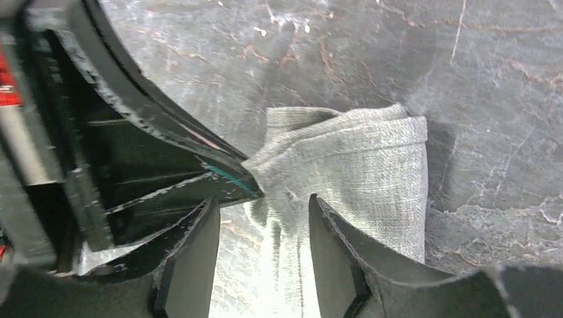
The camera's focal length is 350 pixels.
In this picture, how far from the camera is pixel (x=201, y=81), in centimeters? About 25 centimeters.
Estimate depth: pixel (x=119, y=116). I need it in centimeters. 12 centimeters from the camera.
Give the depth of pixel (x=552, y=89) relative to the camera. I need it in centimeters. I'd estimate 14 centimeters.
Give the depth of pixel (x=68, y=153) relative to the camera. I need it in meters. Maybe 0.11 meters.
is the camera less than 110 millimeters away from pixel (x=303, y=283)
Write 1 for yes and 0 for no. 0
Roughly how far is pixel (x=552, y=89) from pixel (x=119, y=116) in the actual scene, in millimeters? ~170 millimeters
